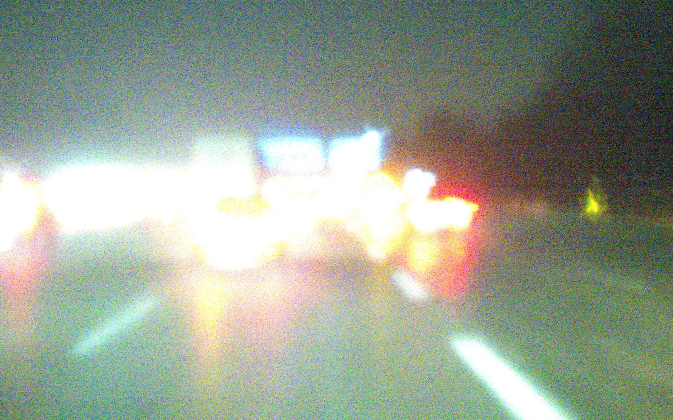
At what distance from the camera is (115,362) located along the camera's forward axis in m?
11.8

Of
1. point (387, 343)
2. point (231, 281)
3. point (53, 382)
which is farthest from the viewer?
point (231, 281)

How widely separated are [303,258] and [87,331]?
8.12 metres

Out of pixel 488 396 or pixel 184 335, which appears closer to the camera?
pixel 488 396

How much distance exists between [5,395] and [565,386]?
430cm

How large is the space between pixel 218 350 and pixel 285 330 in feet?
7.56

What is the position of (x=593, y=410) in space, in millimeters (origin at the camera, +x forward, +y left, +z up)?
(9373, -1825, -1412)

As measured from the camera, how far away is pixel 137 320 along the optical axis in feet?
51.1

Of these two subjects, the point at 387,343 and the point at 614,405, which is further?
the point at 387,343

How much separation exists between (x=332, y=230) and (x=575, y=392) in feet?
116

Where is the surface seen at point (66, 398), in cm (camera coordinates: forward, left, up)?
(993, 203, -141)

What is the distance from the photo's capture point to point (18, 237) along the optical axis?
1228 inches

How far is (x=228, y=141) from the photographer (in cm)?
5700

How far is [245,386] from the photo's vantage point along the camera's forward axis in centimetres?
1047

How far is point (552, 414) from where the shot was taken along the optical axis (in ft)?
30.5

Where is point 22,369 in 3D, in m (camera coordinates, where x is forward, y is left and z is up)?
(11.46, 2.72, -1.38)

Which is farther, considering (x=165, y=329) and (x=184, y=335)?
(x=165, y=329)

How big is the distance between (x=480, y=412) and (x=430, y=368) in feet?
7.48

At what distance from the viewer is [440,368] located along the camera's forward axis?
11449mm

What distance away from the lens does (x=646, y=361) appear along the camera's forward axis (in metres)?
12.2

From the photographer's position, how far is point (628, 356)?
12.5 meters

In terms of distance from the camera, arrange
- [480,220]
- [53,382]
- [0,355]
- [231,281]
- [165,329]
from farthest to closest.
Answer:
[480,220], [231,281], [165,329], [0,355], [53,382]

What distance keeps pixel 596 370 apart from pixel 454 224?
30.8 m
